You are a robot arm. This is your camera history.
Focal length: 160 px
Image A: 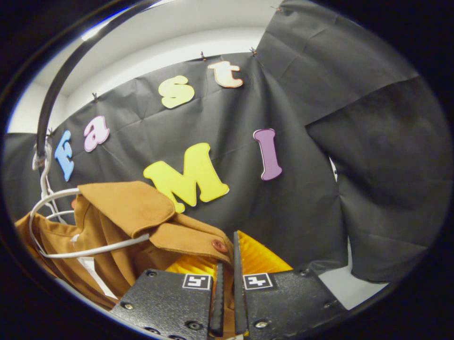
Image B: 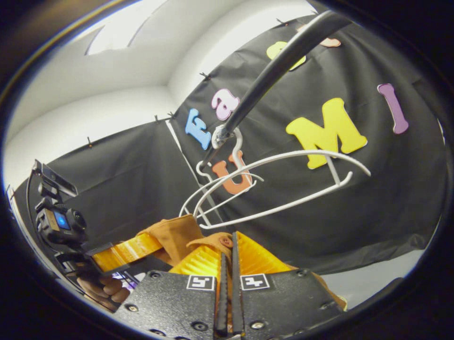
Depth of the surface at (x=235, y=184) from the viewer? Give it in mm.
1060 mm

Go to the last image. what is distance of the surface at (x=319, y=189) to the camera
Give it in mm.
723 mm

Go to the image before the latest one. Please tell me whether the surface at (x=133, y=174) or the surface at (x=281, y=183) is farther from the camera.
The surface at (x=281, y=183)

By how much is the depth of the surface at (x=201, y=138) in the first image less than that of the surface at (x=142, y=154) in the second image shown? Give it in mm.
359 mm

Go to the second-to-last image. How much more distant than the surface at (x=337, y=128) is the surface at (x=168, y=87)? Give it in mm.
177 mm

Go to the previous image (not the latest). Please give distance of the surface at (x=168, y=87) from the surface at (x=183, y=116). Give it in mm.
288 mm

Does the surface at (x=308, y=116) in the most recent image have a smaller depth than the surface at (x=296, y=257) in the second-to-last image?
Yes

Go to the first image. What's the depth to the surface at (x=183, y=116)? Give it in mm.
736 mm

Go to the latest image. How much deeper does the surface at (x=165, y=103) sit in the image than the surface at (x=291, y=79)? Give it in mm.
1567 mm

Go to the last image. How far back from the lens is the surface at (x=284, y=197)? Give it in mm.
861 mm

